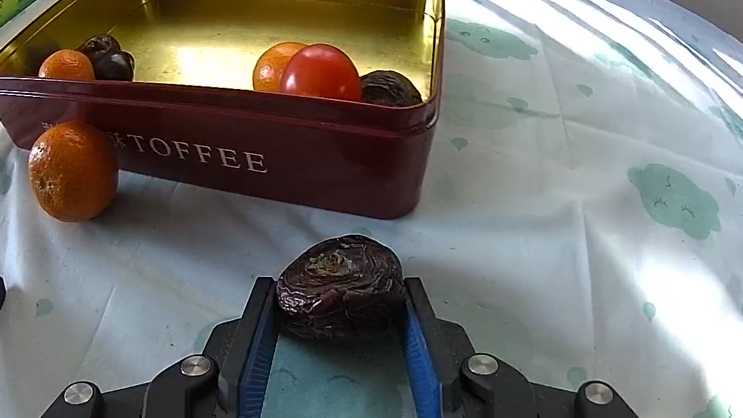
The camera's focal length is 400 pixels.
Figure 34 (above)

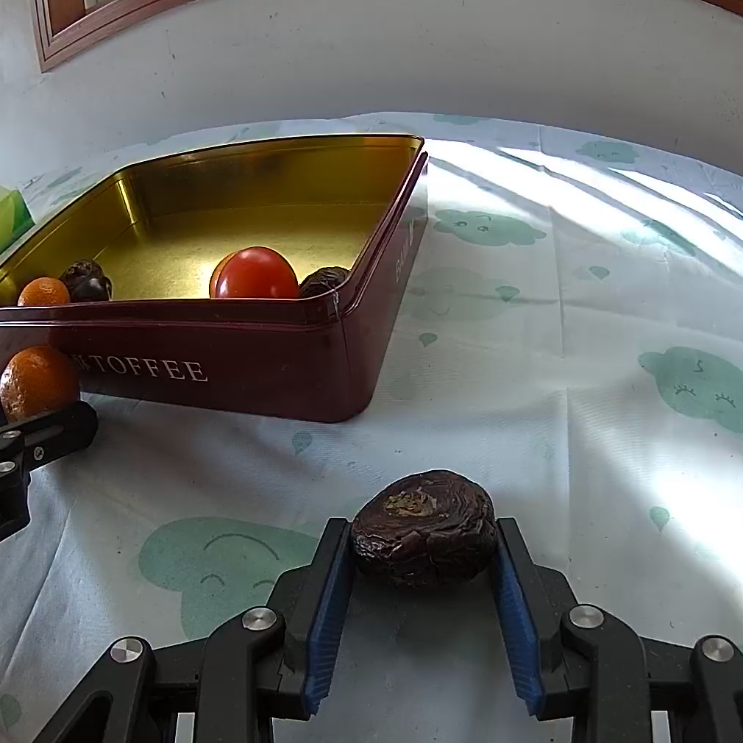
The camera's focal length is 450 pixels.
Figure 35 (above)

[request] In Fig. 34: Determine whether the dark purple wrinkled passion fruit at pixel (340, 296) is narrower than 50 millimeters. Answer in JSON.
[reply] {"estimate": true}
